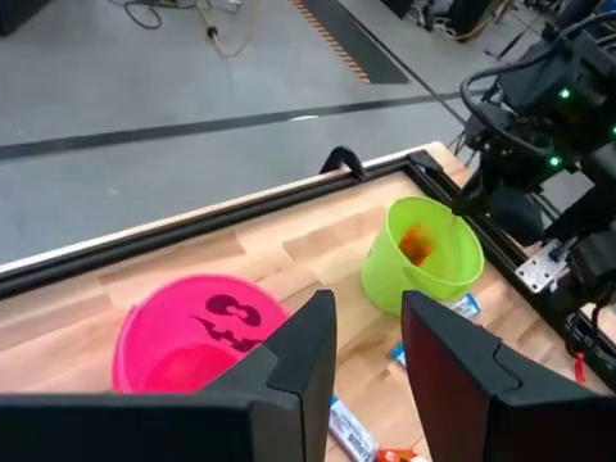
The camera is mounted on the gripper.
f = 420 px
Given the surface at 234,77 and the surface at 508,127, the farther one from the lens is the surface at 234,77.
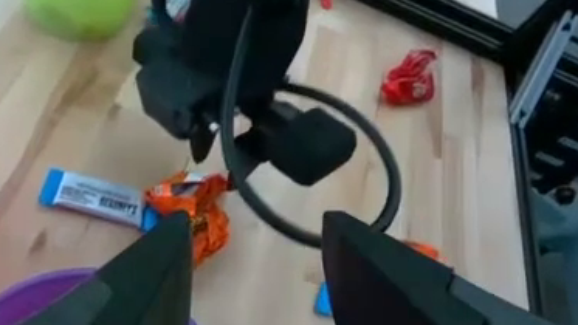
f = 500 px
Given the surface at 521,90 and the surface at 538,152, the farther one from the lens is the surface at 538,152.
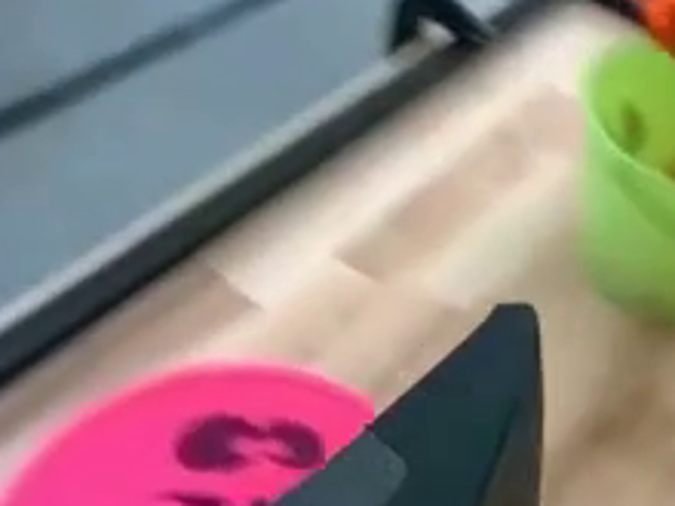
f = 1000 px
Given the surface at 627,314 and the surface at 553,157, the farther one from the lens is the surface at 553,157.
